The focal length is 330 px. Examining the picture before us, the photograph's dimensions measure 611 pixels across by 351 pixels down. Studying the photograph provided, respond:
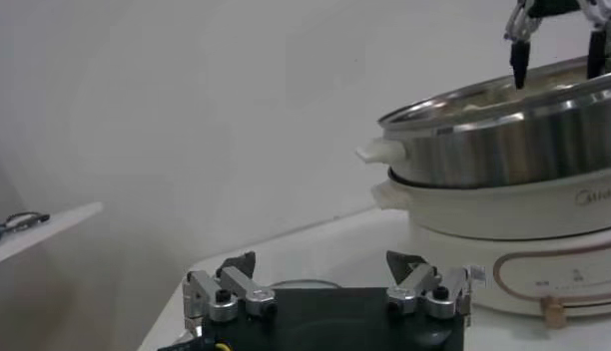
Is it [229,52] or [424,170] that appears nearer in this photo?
[424,170]

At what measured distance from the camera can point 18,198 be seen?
2.427 feet

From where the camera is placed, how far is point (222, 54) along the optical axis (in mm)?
694

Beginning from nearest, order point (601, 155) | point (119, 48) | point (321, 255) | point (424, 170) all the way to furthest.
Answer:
point (601, 155)
point (424, 170)
point (321, 255)
point (119, 48)

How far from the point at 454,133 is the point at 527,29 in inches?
9.82

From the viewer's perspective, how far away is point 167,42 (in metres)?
0.69

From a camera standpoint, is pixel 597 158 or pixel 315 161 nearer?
pixel 597 158

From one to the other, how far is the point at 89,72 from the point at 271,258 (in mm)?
549

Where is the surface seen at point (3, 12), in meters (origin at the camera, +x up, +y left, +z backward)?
(0.330, 0.612, -0.664)

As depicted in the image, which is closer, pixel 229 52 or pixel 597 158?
pixel 597 158

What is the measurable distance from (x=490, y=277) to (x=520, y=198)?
0.09 metres

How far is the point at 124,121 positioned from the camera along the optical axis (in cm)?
71.3

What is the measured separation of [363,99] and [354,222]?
0.883ft

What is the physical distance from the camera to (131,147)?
725 millimetres

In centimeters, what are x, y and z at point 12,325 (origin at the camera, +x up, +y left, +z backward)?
(-37.6, 73.4, -80.1)

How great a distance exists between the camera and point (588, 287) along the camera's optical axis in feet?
0.95

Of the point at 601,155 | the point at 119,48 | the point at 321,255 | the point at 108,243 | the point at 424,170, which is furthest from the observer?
the point at 108,243

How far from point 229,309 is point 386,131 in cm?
29.1

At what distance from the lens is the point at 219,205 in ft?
2.48

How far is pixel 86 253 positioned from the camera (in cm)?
77.1

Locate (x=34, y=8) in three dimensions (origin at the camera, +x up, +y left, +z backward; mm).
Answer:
(339, 551, -665)

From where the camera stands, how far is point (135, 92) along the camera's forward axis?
702mm

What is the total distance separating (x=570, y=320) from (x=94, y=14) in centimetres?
90.3
